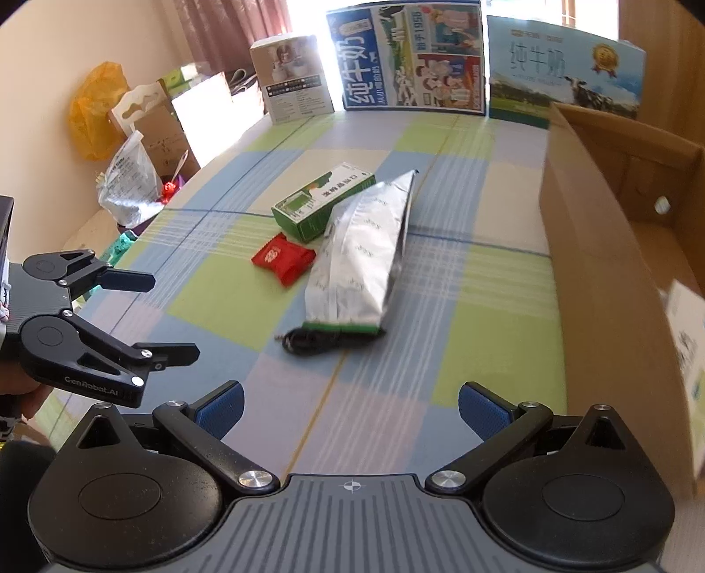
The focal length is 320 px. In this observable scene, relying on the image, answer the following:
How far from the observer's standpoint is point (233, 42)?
4.038 ft

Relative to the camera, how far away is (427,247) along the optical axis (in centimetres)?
31.6

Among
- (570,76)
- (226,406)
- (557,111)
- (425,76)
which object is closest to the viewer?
(226,406)

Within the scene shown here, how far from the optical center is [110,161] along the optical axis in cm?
113.6

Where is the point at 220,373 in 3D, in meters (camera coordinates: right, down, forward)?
(-0.113, 0.060, 0.268)

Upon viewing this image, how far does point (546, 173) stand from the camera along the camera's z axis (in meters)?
0.283

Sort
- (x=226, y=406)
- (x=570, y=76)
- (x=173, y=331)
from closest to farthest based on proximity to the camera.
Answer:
(x=226, y=406), (x=173, y=331), (x=570, y=76)

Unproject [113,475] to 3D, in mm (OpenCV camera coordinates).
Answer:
(-48, 34, 47)

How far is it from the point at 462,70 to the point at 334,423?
0.558 metres

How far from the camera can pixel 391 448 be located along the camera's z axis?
0.207 meters

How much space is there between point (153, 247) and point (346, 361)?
0.350m

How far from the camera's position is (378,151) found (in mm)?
454

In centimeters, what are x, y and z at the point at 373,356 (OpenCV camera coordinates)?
(1.7, 4.0, 25.4)

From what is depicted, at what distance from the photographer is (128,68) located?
3.653 ft

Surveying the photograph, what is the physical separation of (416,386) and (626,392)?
0.148 m

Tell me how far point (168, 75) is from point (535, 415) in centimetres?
165.4

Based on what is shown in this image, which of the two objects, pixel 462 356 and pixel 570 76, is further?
pixel 570 76

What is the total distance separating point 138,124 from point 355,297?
125.6 centimetres

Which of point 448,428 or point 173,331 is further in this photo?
point 173,331

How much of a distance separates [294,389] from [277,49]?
58.7 cm

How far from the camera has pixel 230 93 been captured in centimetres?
117.5

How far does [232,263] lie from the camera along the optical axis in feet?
1.173

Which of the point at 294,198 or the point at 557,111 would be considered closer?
the point at 557,111
